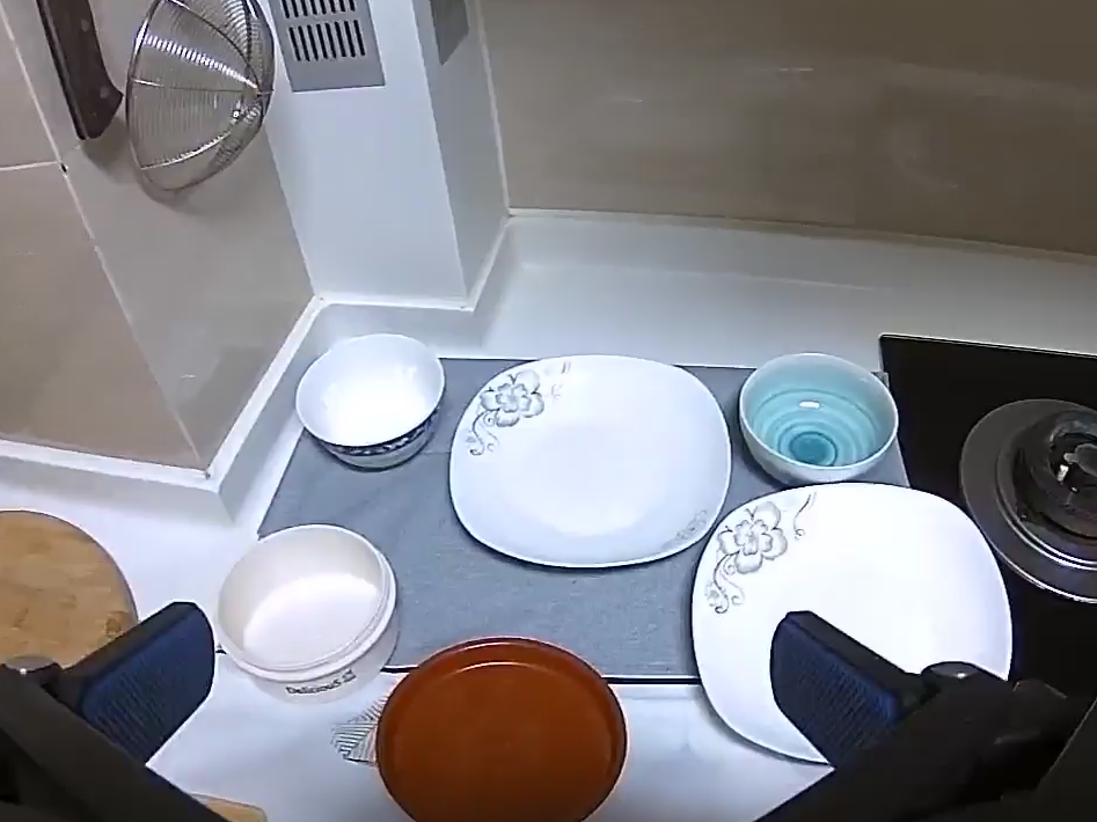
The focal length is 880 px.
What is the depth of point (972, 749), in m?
0.077
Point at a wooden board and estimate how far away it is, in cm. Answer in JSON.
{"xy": [11, 584], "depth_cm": 63.9}
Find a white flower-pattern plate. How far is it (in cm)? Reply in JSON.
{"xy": [576, 457], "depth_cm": 66.8}
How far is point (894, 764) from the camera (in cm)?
7.5
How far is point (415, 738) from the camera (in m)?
0.516
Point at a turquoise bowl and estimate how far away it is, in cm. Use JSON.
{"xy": [814, 416], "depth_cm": 66.3}
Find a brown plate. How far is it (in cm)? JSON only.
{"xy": [499, 746], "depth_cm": 51.1}
